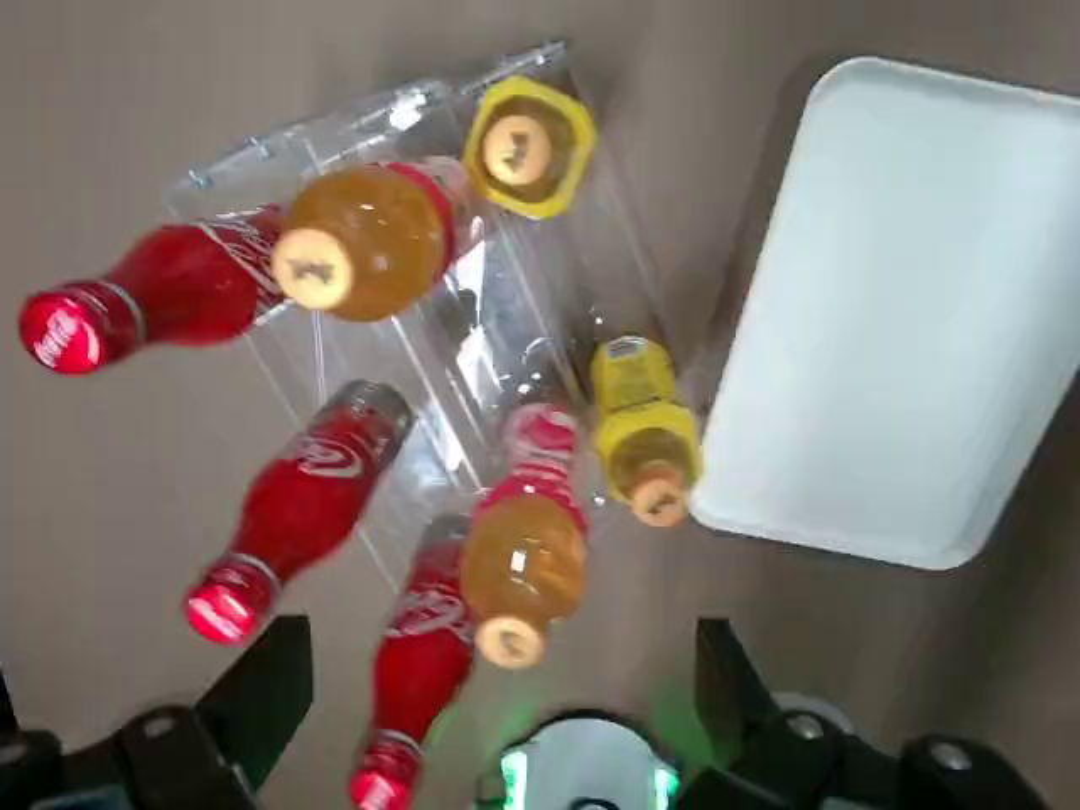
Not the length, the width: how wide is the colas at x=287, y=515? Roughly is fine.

5 cm.

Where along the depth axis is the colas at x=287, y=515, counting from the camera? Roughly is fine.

28 cm.

